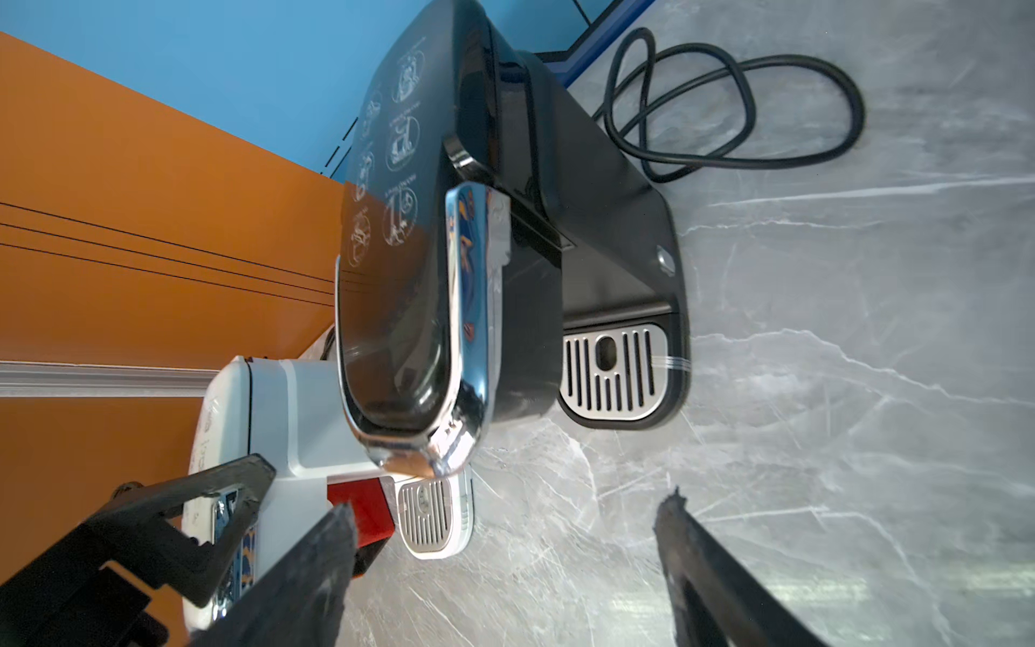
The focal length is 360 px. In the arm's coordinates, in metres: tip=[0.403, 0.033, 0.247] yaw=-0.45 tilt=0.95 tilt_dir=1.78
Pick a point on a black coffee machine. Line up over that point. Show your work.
Black coffee machine: pixel (512, 300)
Where the gripper would land: (715, 450)
Gap right in the image ≈ -0.028 m
Gap up in the image ≈ 0.069 m
Image right, in the arm's axes = (cos(yaw), sin(yaw)) = (cos(-0.45), sin(-0.45)) = (0.900, -0.435)
Image up, in the arm's axes = (-sin(yaw), cos(yaw)) = (0.435, 0.900)
Move = gap right · image right + gap up · image up = -0.028 · (0.900, -0.435) + 0.069 · (0.435, 0.900) = (0.005, 0.074) m
New position = tip + move = (0.403, 0.033) + (0.005, 0.074) = (0.408, 0.107) m
Length of the move = √(0.005² + 0.074²) = 0.074 m
Already lined up (within 0.02 m)? 0.074 ≥ 0.02, so no
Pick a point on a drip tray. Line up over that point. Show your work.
Drip tray: pixel (612, 373)
Where the gripper would land: (715, 450)
Gap right in the image ≈ -0.067 m
Gap up in the image ≈ 0.055 m
Image right, in the arm's axes = (cos(yaw), sin(yaw)) = (cos(-0.45), sin(-0.45)) = (0.900, -0.435)
Image up, in the arm's axes = (-sin(yaw), cos(yaw)) = (0.435, 0.900)
Move = gap right · image right + gap up · image up = -0.067 · (0.900, -0.435) + 0.055 · (0.435, 0.900) = (-0.036, 0.079) m
New position = tip + move = (0.403, 0.033) + (-0.036, 0.079) = (0.367, 0.112) m
Length of the move = √((-0.036)² + 0.079²) = 0.087 m
Already lined up (within 0.02 m)? 0.087 ≥ 0.02, so no
